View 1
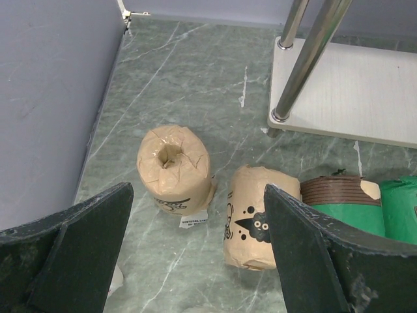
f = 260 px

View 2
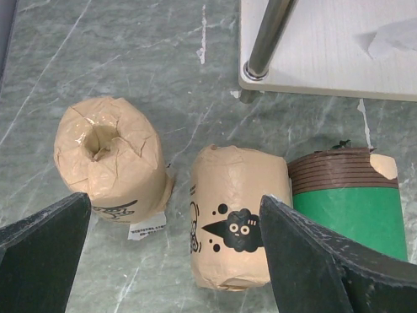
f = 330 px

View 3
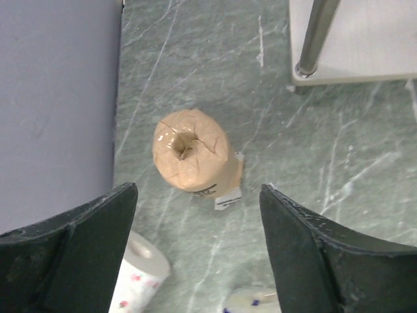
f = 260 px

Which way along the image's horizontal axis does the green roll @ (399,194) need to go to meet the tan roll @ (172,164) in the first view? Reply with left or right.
left
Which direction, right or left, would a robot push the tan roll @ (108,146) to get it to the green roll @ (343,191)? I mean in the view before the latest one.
right
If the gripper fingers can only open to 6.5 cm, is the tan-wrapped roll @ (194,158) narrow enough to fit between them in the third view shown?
no
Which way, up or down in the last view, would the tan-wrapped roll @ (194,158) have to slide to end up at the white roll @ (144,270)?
down
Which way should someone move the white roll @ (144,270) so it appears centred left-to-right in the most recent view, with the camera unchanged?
right
